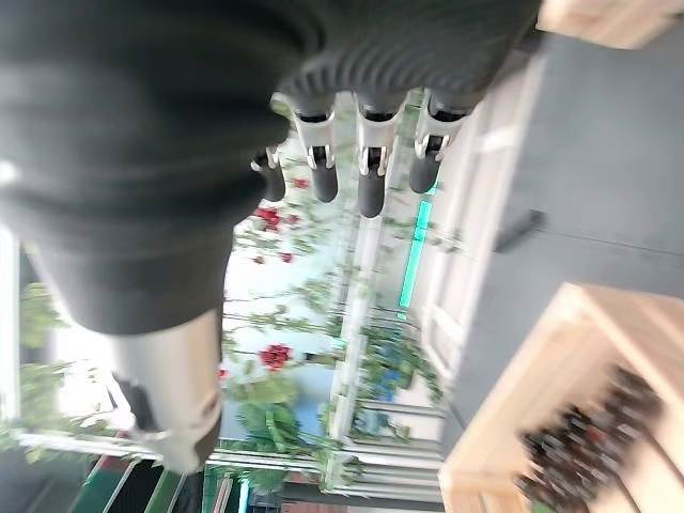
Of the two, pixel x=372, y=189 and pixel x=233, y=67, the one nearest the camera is pixel x=233, y=67.
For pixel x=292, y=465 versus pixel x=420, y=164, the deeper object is pixel x=292, y=465.
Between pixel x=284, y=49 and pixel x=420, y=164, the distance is 0.12 m.
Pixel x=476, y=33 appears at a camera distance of 0.07 m.
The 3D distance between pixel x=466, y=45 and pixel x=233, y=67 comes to 0.06 m.
